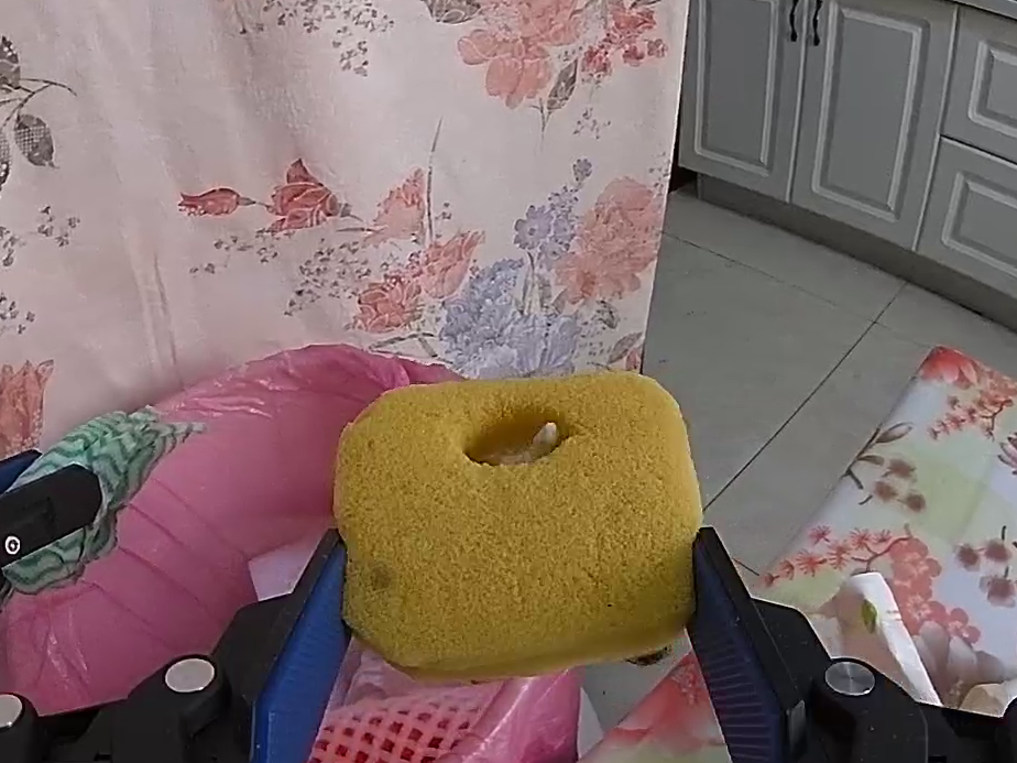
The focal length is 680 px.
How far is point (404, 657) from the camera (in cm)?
10.3
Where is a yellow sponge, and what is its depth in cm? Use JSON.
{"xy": [515, 532], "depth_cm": 11.1}
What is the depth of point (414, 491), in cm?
11.5
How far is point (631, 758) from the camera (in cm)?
23.6
